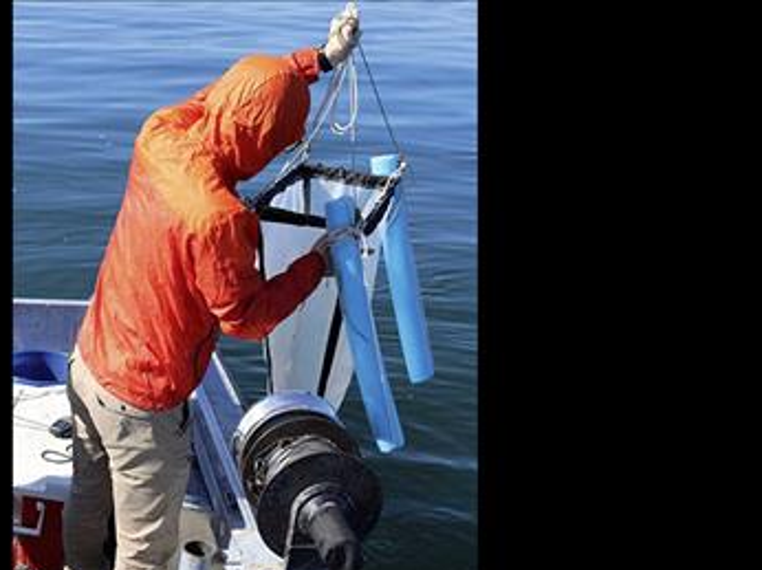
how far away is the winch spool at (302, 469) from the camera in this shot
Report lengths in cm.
476.3 cm
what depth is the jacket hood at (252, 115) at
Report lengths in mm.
4563 mm
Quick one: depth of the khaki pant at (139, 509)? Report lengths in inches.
191.4 in
